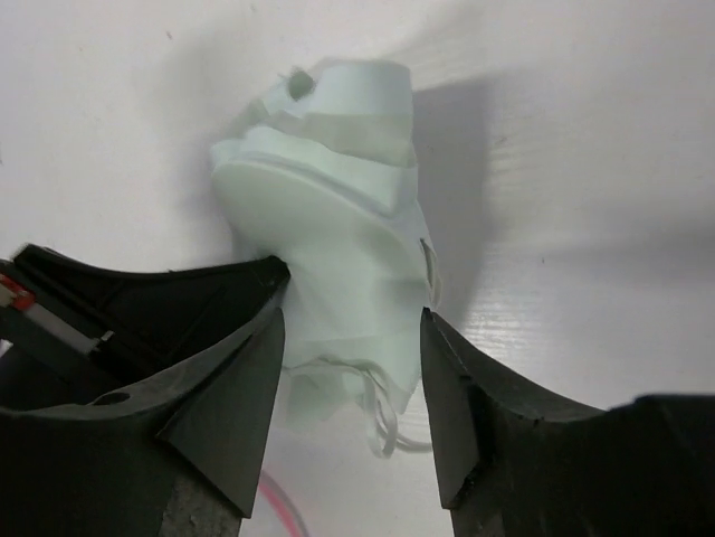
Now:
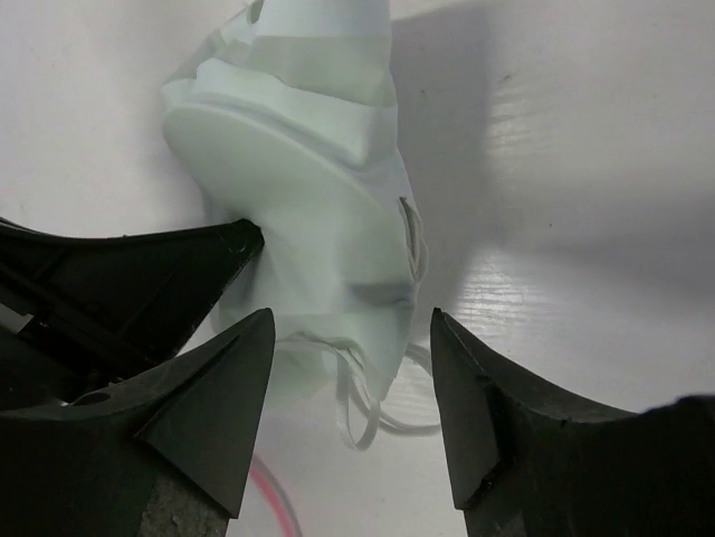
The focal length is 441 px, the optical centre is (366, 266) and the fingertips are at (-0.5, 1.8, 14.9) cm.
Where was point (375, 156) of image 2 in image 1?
[402, 206]
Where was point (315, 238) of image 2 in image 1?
[342, 271]
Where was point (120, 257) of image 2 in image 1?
[167, 289]
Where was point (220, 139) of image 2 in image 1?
[263, 188]
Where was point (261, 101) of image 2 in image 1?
[307, 161]
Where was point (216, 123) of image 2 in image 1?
[260, 175]
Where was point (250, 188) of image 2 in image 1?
[287, 230]
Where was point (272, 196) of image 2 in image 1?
[306, 237]
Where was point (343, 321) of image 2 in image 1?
[365, 345]
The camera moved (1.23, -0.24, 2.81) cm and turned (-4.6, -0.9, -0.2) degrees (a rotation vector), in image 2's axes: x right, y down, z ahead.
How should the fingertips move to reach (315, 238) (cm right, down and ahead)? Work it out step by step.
Same point in image 1: (342, 271)
Lens distortion: small
Without the rotation = (342, 271) rotated by (4.6, 0.9, 0.2) degrees = (349, 235)
Shift in x = 349 - 315 = 34 px
Pixels from centre = 349 - 366 = -17 px
Depth = (focal length * move right - pixels from centre * move ahead) / shift = (441 * 1.23 - (-17) * 2.81) / 34 = (542.43 - (-47.77)) / 34 = 590.2 / 34 = 17.4 cm
Right of the camera = (x - centre x) * depth / focal length = (315 - 366) * 17.4 / 441 = -2.0 cm
Down from the camera = (y - centre y) * depth / focal length = (238 - 266) * 17.4 / 441 = -1.1 cm
Offset = (right, down, depth) - fingertips = (-2.0, -1.1, 17.4) - (-0.5, 1.8, 14.9) = (-1.5, -2.9, 2.5) cm
Would the fingertips close on that exact spot? no
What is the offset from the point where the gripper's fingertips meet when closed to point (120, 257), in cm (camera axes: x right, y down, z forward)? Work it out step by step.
Same point in image 1: (167, 289)
Lens distortion: small
Without the rotation = (167, 289) rotated by (4.6, 0.9, 0.2) degrees = (175, 253)
Shift in x = 175 - 120 = 55 px
Pixels from centre = 175 - 366 = -191 px
Depth = (focal length * move right - pixels from centre * move ahead) / shift = (441 * 1.23 - (-191) * 2.81) / 55 = (542.43 - (-536.71)) / 55 = 1079.14 / 55 = 19.6 cm
Right of the camera ~ -11.1 cm
Down from the camera ~ -0.4 cm
Offset = (right, down, depth) - fingertips = (-11.1, -0.4, 19.6) - (-0.5, 1.8, 14.9) = (-10.6, -2.2, 4.7) cm
Would the fingertips close on that exact spot? no
